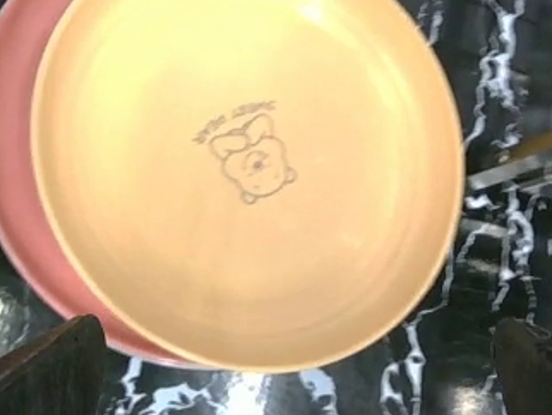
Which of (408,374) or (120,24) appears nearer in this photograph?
(120,24)

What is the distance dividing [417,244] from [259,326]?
87 millimetres

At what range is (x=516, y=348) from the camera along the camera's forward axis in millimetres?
134

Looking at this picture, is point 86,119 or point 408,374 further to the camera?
point 408,374

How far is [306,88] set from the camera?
334 millimetres

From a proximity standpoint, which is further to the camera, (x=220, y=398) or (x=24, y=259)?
(x=220, y=398)

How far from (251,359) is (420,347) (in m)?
0.15

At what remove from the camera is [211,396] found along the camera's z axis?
36.1cm

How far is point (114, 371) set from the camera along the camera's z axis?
35.1 centimetres

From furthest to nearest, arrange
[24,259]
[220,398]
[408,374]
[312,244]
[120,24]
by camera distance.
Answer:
[408,374], [220,398], [312,244], [120,24], [24,259]

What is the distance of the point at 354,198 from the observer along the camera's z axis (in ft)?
1.08

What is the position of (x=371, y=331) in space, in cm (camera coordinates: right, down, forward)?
(4.3, 5.6, 29.8)

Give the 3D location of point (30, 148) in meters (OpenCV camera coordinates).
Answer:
(-0.103, -0.024, 0.288)

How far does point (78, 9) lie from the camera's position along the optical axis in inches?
10.92

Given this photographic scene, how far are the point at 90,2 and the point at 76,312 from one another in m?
0.13

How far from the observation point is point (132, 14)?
0.30m

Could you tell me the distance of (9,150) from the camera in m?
0.28

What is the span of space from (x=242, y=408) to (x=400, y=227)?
0.13 m

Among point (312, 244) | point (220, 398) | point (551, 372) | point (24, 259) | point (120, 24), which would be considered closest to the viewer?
point (551, 372)

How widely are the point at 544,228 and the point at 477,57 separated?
119mm

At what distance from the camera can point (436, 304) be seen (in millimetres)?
401

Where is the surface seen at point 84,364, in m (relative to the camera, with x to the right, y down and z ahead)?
(-0.039, 0.032, 0.137)
